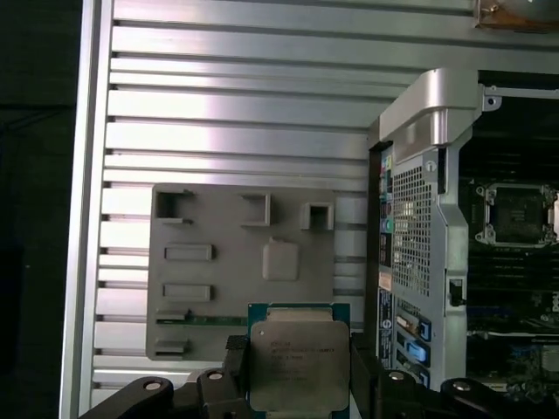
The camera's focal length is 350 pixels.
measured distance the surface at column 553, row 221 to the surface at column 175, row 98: 472 mm.
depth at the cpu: 148 mm.
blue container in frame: NO.
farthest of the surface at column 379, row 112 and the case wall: The surface at column 379, row 112.
